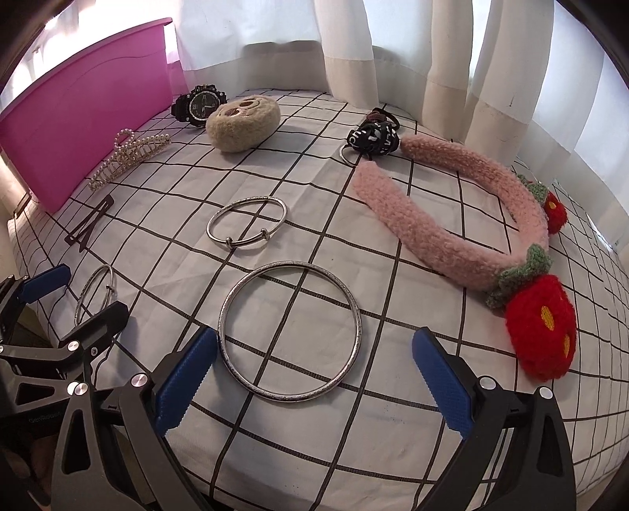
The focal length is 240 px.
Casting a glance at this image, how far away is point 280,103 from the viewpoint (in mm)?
269

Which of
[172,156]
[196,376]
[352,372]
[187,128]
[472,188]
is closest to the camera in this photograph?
[196,376]

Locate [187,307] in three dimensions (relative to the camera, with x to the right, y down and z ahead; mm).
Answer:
(-71, 22, 120)

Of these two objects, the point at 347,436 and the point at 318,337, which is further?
the point at 318,337

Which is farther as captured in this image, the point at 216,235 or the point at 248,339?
the point at 216,235

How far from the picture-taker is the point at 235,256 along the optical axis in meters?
0.138

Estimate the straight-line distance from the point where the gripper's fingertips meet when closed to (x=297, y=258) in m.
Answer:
0.044

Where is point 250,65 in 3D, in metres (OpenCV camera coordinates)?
(-0.110, -0.340, 0.287)

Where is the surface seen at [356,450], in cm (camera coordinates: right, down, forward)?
(1.8, 8.2, 8.5)

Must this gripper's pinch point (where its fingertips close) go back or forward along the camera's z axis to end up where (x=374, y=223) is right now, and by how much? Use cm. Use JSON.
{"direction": "forward", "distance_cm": 2.5}

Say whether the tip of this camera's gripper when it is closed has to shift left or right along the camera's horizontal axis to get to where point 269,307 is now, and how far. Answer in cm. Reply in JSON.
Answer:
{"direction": "left", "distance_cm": 2.5}

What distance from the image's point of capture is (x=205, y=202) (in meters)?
0.163

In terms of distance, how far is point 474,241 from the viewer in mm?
149

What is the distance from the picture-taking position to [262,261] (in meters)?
0.136

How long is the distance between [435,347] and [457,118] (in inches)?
10.34

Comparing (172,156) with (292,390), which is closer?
(292,390)

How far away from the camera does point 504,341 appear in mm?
109

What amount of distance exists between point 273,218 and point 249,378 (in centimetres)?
9.9

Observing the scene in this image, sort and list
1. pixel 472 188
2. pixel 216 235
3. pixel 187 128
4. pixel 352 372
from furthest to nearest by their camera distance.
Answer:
pixel 187 128, pixel 472 188, pixel 216 235, pixel 352 372

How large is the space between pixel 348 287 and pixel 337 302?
11 mm

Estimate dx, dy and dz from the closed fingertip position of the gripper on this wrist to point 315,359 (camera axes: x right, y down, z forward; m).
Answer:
(-0.001, 0.006, -0.021)

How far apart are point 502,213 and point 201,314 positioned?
248 mm

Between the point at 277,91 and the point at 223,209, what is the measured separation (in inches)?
10.94

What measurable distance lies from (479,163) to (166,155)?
1.044ft

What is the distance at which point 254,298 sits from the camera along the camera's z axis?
0.407 feet

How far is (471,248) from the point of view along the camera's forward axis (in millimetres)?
109

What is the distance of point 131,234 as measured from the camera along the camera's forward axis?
0.491ft
